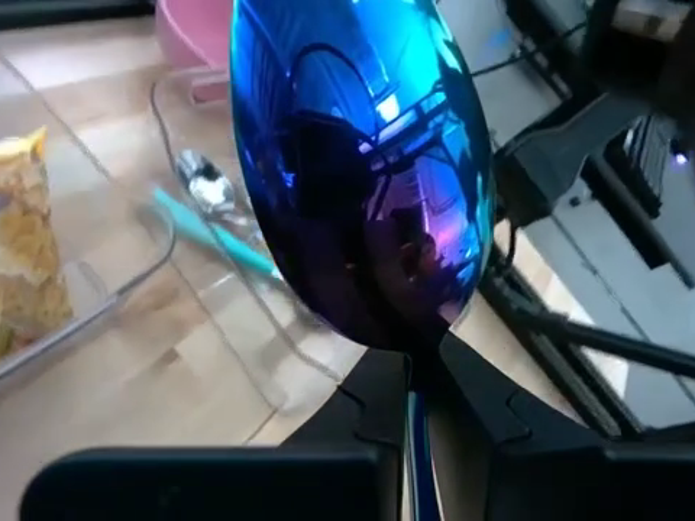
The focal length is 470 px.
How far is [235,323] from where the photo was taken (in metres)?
0.37

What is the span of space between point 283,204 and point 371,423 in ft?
0.13

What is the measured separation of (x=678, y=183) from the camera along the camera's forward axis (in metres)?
1.05

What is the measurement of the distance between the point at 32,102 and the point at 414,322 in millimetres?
394

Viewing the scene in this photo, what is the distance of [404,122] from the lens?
2.97 inches

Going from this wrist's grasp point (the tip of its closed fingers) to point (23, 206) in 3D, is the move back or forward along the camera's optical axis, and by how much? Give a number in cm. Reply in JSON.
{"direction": "forward", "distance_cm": 12.1}

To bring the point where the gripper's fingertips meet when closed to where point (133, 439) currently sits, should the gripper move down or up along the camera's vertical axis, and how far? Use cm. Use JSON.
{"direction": "down", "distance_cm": 9.3}

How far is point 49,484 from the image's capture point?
0.119 feet

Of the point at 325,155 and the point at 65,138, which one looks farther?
the point at 65,138

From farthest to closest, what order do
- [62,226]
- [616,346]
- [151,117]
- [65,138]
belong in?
[616,346]
[151,117]
[65,138]
[62,226]

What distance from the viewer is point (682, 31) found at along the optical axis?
157mm

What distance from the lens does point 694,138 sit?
13.1 cm

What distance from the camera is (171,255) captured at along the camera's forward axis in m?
0.37

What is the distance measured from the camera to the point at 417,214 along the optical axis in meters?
0.08

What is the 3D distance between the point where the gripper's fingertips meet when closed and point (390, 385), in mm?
35

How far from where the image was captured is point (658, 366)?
1.607ft

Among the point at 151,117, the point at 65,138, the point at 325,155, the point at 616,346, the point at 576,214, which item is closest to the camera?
the point at 325,155

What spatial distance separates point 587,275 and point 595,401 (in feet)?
7.68

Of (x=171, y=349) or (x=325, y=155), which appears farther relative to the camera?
(x=171, y=349)

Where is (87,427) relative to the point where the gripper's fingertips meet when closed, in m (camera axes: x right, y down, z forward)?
(-0.173, 0.081, 0.180)

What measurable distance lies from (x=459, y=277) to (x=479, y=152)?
0.074ft

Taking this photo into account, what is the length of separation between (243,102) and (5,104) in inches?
14.50

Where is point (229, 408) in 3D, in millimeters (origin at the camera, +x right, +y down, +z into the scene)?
(-85, 107, 341)

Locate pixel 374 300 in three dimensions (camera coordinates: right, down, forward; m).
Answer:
(0.005, 0.007, 0.084)

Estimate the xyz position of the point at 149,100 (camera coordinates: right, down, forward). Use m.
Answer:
(-0.174, -0.141, 0.423)

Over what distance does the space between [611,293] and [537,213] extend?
8.725 feet

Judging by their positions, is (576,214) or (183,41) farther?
(576,214)
